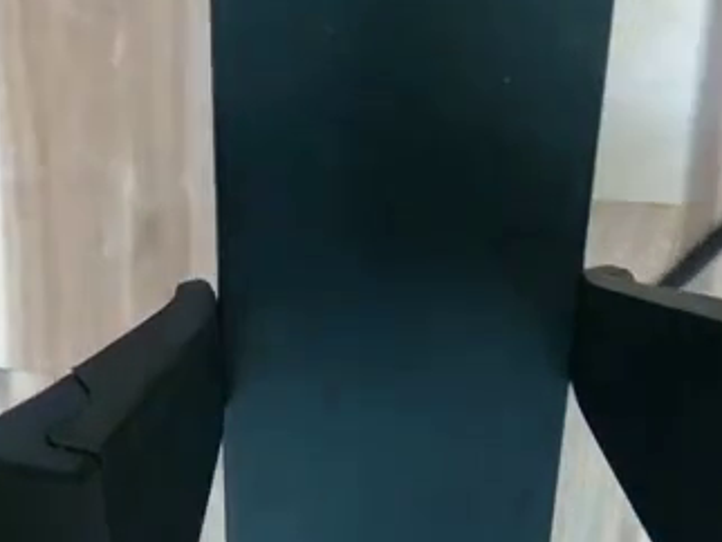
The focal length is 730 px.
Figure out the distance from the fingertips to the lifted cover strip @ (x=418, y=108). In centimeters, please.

Distance is 3.3 cm.

